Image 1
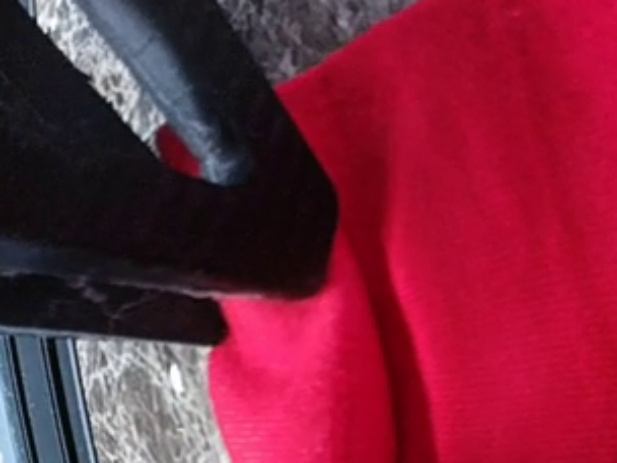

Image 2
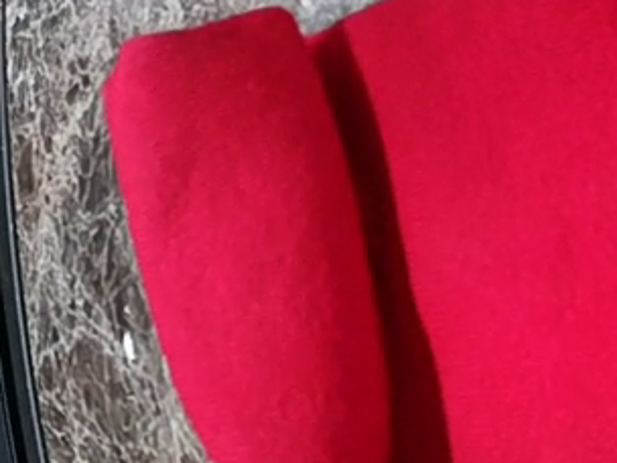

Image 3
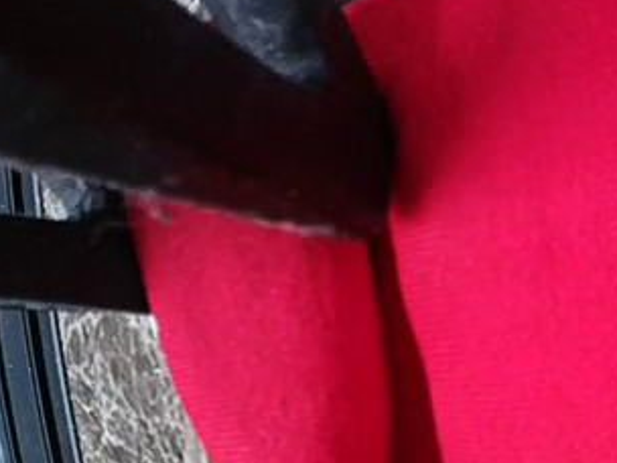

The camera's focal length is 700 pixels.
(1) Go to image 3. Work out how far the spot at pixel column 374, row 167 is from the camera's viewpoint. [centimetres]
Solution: Estimated at 6.9 cm.
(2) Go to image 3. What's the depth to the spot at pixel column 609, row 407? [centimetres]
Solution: Its depth is about 6.0 cm.
